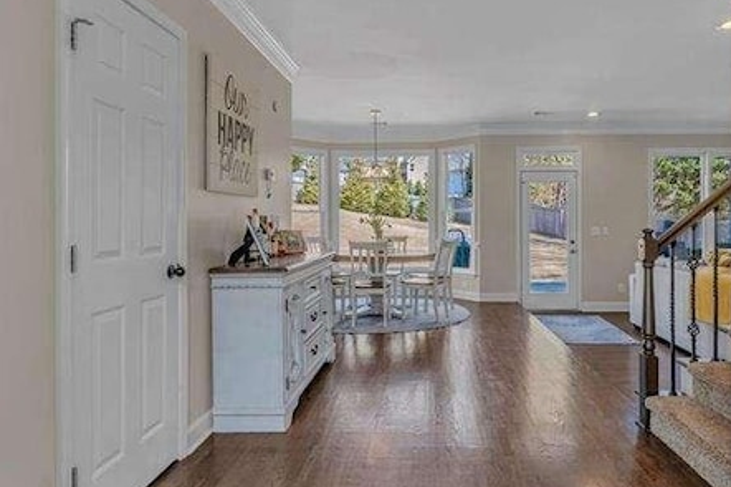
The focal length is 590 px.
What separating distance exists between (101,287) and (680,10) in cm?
364

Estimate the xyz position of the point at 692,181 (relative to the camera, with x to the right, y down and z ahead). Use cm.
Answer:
(461, -87, 784)

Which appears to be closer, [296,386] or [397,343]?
[296,386]

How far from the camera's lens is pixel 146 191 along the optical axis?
2.67 m

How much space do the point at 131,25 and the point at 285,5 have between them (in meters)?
1.35

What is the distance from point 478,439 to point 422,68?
3.30m

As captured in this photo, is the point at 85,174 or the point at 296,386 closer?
the point at 85,174

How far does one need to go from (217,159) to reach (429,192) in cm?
578

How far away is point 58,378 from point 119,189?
763mm

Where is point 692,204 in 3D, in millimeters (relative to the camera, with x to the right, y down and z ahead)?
(4585, -543, 7809)

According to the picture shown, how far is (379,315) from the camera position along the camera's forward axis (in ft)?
23.2

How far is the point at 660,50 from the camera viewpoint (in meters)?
4.41

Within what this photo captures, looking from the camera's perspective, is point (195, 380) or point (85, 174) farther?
point (195, 380)

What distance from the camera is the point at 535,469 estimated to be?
2.69m

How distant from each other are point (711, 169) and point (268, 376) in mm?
7170

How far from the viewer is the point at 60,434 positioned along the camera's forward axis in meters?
2.09

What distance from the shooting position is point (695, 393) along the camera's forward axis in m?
2.89

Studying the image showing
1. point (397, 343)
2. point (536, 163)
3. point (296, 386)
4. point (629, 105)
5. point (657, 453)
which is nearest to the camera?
point (657, 453)

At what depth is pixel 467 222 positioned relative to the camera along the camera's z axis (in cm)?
859

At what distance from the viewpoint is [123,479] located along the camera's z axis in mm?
2494

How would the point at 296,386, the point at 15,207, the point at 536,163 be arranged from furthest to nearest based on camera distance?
1. the point at 536,163
2. the point at 296,386
3. the point at 15,207

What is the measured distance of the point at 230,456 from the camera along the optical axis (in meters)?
3.02

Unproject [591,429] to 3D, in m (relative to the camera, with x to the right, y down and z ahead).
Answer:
(1.24, 1.02, 3.15)
